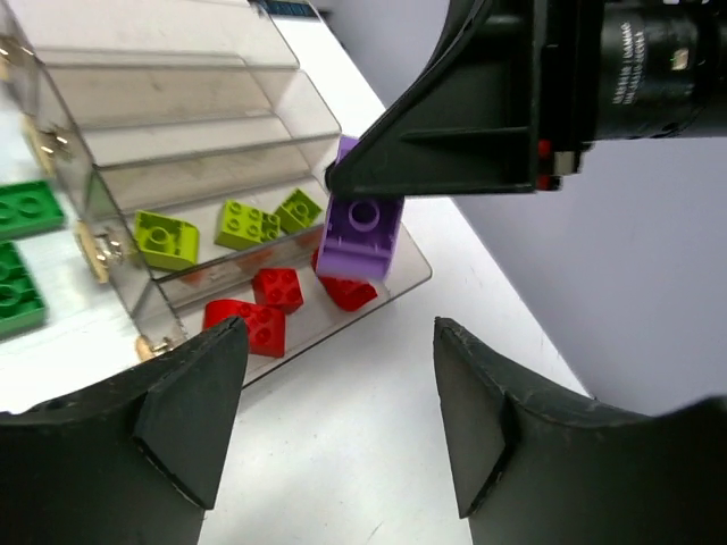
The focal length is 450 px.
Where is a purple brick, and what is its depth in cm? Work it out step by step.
Location: (361, 227)
Edges: (326, 230), (394, 243)
Size in the image = √((394 − 326)² + (243 − 230)²) = 69 px
True size ≈ 3.0 cm
Distance = focal length × true size ÷ size in the image = 450 × 3.0 ÷ 69 = 19.6 cm
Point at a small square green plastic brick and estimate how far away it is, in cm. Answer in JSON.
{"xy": [31, 210], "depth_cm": 28.1}
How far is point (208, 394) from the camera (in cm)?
11.1
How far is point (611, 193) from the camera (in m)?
0.510
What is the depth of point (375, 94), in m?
0.659
